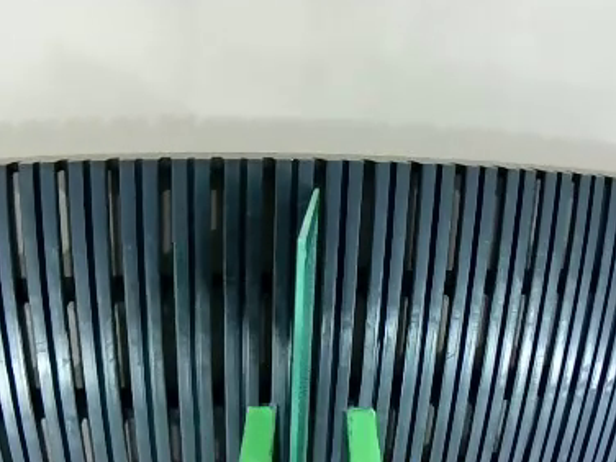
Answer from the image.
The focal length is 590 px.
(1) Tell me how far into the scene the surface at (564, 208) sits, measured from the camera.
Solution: 20.0 cm
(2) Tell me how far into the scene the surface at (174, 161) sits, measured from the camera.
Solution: 17.3 cm
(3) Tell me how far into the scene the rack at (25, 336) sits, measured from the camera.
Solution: 17.7 cm
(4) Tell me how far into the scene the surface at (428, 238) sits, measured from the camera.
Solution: 19.2 cm
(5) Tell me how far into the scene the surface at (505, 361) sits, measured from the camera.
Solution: 21.0 cm
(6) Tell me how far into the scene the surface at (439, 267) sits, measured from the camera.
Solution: 19.6 cm
